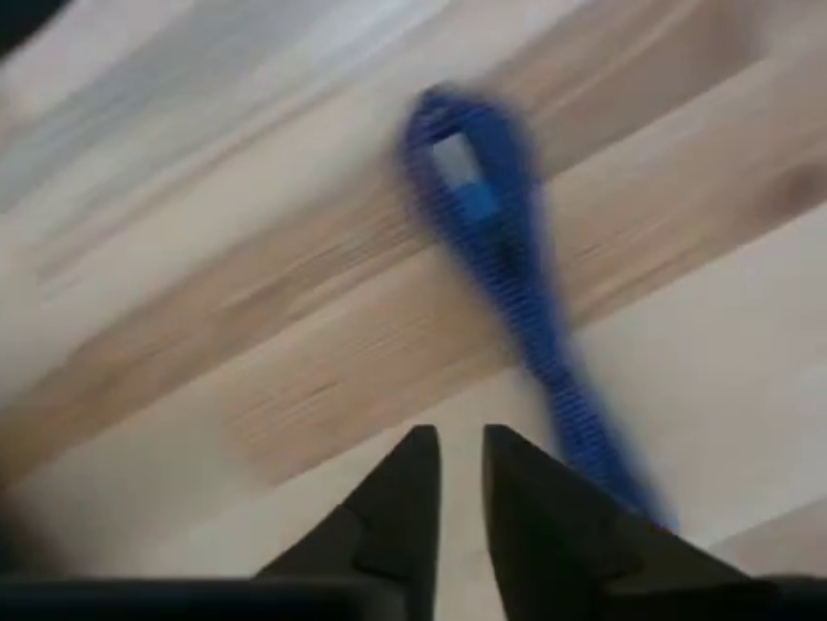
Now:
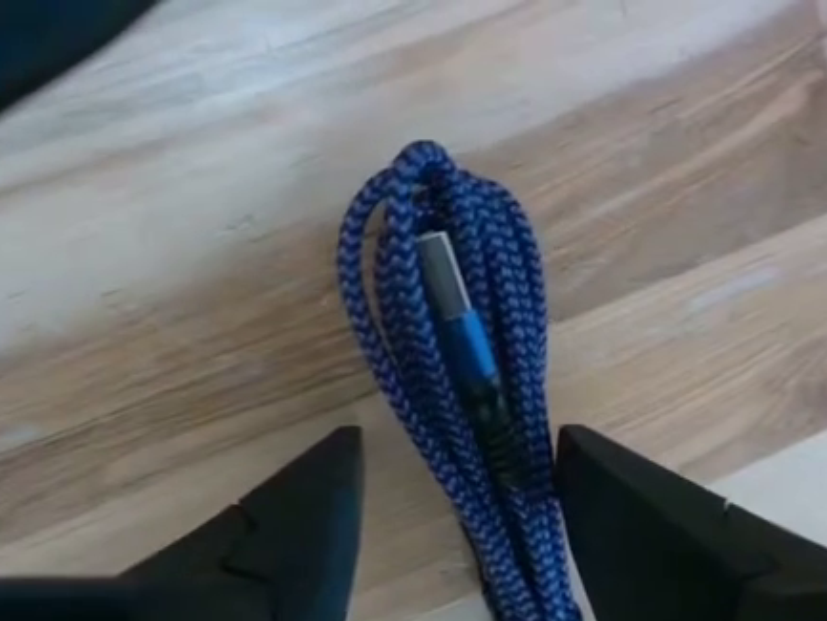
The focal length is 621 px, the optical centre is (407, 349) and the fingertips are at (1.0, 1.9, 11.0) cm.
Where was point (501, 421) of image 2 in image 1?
[502, 243]
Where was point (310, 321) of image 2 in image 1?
[388, 204]
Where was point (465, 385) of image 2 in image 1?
[476, 224]
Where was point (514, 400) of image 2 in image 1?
[511, 227]
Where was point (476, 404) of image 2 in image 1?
[484, 235]
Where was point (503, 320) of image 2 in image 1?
[498, 181]
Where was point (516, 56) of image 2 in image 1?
[487, 17]
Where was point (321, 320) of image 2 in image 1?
[395, 202]
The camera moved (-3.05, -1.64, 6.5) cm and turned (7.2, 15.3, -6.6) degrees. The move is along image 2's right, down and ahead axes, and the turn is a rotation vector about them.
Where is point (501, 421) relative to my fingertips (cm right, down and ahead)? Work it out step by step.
In image 1: (502, 243)
Lens distortion: small
Corrected for the turn = (502, 243) rotated by (-7.2, -15.3, 6.6) degrees = (342, 325)
Parallax in x = 342 − 501 = -159 px
Pixels from centre = 342 − 407 = -65 px
Depth = (focal length × move right − pixels from centre × move ahead) ÷ parallax = (621 × (-3.05) − (-65) × 6.5) ÷ (-159) = (-1894.05 − (-422.5)) ÷ (-159) = -1471.55 ÷ (-159) = 9.3 cm
Right of the camera = (x − centre x) × depth ÷ focal length = (501 − 407) × 9.3 ÷ 621 = 1.4 cm
Down from the camera = (y − centre y) × depth ÷ focal length = (421 − 349) × 9.3 ÷ 621 = 1.1 cm
Offset = (right, down, depth) − fingertips = (1.4, 1.1, 9.3) − (1.0, 1.9, 11.0) = (0.4, -0.8, -1.7) cm
Would the fingertips close on that exact spot? maybe
